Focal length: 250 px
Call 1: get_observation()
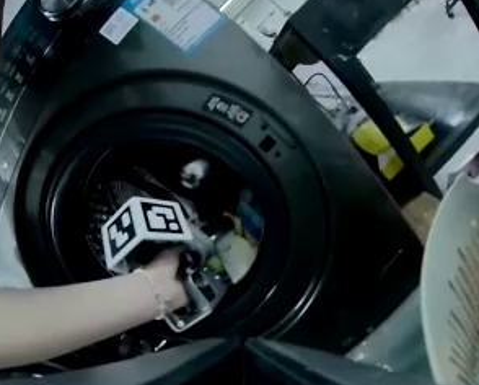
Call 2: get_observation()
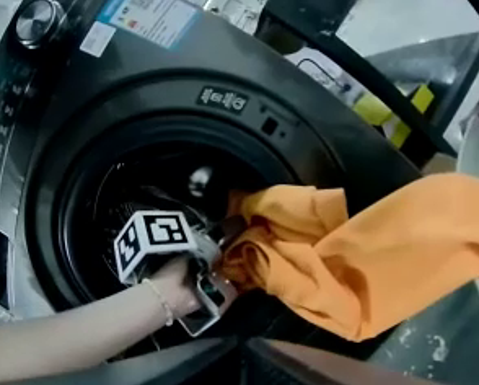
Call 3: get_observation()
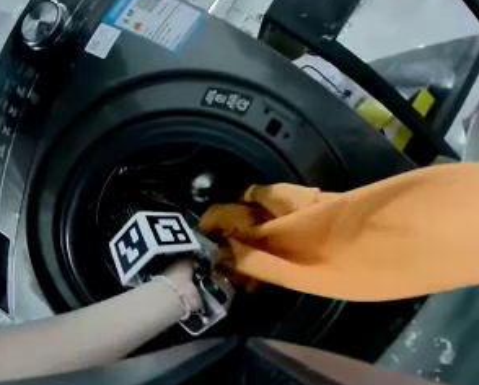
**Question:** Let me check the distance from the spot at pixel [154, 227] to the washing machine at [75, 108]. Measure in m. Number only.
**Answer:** 0.174

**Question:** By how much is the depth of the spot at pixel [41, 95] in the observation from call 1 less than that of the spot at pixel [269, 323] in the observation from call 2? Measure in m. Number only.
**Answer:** 0.140

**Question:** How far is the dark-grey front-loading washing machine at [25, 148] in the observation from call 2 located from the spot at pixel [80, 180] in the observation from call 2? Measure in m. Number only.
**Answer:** 0.086

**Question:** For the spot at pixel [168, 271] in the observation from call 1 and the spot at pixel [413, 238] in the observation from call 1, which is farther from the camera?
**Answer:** spot at pixel [413, 238] in the observation from call 1

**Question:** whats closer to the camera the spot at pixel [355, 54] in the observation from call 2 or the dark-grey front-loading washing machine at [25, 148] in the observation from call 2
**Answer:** dark-grey front-loading washing machine at [25, 148] in the observation from call 2

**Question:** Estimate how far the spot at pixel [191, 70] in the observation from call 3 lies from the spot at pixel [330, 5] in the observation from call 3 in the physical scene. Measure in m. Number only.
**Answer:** 0.373

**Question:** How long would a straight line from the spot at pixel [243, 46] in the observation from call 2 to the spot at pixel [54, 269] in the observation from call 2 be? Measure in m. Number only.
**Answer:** 0.404

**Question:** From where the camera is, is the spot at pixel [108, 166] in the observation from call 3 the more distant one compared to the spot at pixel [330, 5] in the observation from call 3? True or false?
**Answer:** False

